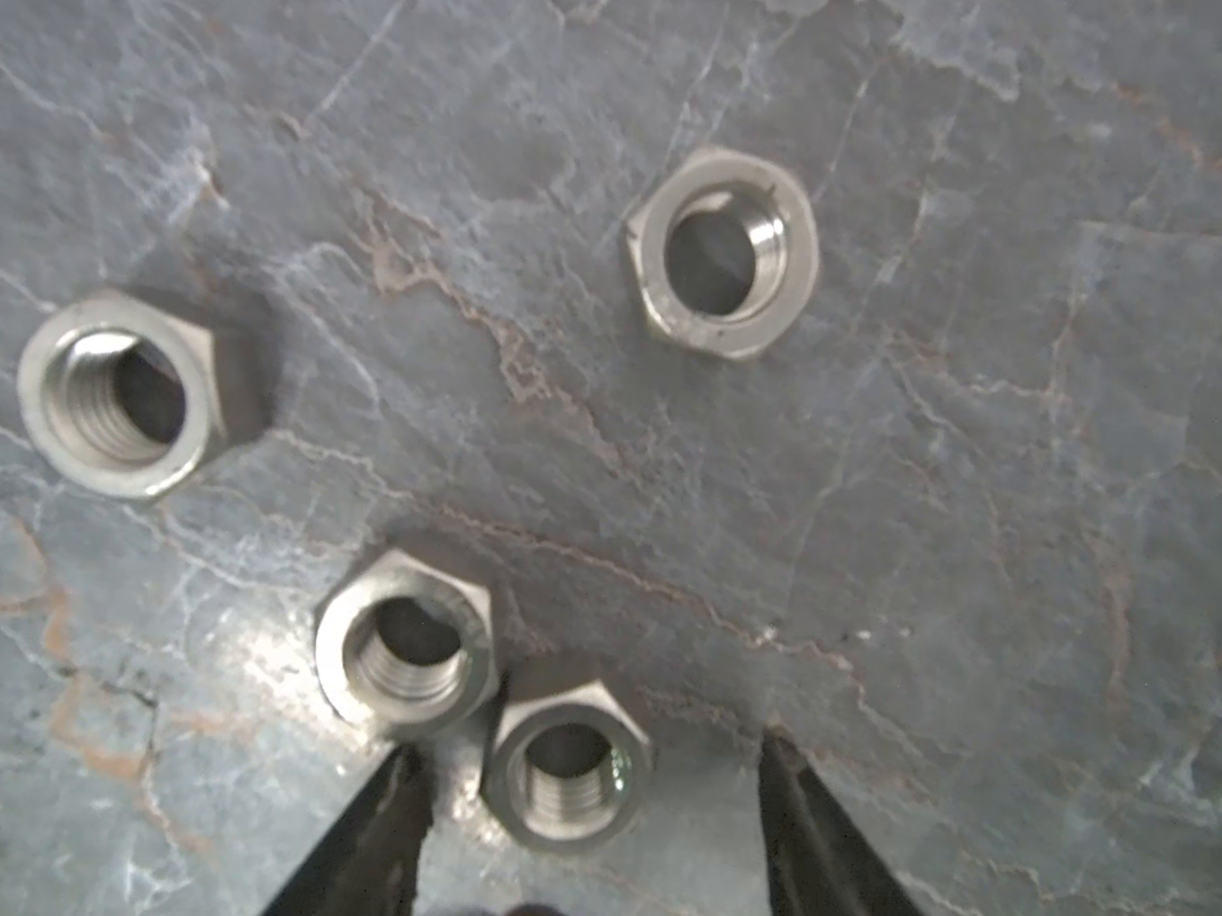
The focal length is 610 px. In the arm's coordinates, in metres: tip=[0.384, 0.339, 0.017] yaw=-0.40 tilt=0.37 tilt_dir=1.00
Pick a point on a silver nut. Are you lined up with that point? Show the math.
Silver nut: pixel (723, 230)
Going straight down, the gripper lands at: (608, 791)
Gap right in the image ~ 0.015 m
Gap up in the image ~ 0.079 m
Image right, in the arm's axes = (cos(yaw), sin(yaw)) = (cos(-0.40), sin(-0.40)) = (0.921, -0.389)
Image up, in the arm's axes = (-sin(yaw), cos(yaw)) = (0.389, 0.921)
Move = gap right * image right + gap up * image up = 0.015 * (0.921, -0.389) + 0.079 * (0.389, 0.921) = (0.045, 0.067) m
New position = tip + move = (0.384, 0.339) + (0.045, 0.067) = (0.429, 0.406) m
Distance to move = sqrt(0.045**2 + 0.067**2) = 0.081 m
Lined up (within 0.02 m)? 0.081 >= 0.02, so no
